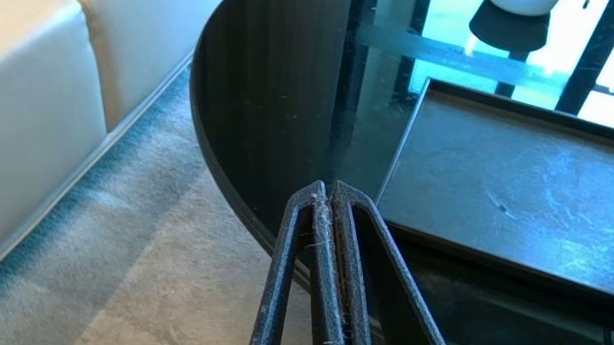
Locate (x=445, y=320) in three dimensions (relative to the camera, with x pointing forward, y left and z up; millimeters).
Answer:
(446, -109, -118)

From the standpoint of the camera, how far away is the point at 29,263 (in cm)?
99.8

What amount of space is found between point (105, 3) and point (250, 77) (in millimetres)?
395

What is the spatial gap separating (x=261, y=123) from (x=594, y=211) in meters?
0.34

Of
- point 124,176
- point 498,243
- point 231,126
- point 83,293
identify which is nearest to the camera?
point 498,243

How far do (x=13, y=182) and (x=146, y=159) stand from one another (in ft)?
1.38

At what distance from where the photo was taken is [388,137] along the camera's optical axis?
2.014 ft

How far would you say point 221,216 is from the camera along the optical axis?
3.670 ft

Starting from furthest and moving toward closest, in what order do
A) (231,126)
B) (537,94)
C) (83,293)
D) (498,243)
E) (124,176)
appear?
(124,176)
(83,293)
(537,94)
(231,126)
(498,243)

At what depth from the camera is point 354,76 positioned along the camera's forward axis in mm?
697

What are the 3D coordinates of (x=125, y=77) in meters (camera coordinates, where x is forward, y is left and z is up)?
(1.054, 0.335, 0.172)

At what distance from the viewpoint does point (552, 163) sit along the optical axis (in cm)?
60.0

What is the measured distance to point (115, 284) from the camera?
3.203 ft

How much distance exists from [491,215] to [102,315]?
67.8 cm

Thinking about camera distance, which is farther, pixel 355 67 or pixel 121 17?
pixel 121 17

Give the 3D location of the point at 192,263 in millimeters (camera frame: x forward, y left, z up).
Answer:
(1026, 211, -167)

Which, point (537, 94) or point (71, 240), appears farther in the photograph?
point (71, 240)

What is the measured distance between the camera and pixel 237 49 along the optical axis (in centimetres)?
71.8

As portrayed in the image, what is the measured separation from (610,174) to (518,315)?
224 millimetres

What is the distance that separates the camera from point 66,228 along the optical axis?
1069mm

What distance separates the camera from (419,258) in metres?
0.49

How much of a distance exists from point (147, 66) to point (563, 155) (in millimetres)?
790

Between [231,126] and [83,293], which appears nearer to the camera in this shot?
[231,126]
